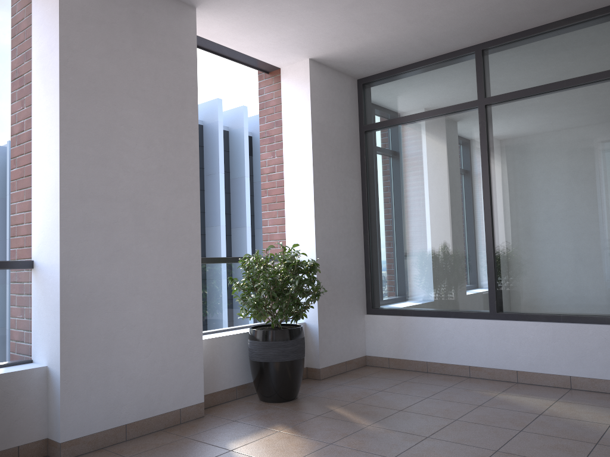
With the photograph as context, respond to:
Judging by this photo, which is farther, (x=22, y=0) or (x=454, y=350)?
(x=454, y=350)

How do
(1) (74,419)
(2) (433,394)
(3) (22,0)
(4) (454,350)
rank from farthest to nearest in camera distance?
(4) (454,350)
(2) (433,394)
(3) (22,0)
(1) (74,419)

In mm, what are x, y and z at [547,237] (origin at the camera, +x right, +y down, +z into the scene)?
(1948, 69, 4250)

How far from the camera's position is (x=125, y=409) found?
3182 millimetres

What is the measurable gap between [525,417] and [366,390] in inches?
49.2

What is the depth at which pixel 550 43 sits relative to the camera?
14.0 ft

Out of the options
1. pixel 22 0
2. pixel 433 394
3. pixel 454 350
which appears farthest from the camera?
pixel 454 350

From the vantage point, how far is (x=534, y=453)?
2757 millimetres

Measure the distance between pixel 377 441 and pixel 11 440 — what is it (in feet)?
6.53

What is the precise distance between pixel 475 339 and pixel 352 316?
3.78ft

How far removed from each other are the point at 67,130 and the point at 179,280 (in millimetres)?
1176

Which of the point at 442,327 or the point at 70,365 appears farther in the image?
the point at 442,327

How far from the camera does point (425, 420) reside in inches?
133

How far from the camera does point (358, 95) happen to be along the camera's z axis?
17.8 ft

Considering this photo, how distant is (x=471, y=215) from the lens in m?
4.65

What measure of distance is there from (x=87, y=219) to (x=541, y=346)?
3.48 m

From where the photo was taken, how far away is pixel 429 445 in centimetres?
293

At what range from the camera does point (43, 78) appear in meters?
3.13

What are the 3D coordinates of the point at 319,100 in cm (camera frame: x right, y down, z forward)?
(14, -119, 491)

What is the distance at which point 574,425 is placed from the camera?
3.18 m

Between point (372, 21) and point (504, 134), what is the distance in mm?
1480

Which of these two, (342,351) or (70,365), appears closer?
(70,365)

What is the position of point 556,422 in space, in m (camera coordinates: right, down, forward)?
(1.55, 1.20, 3.26)
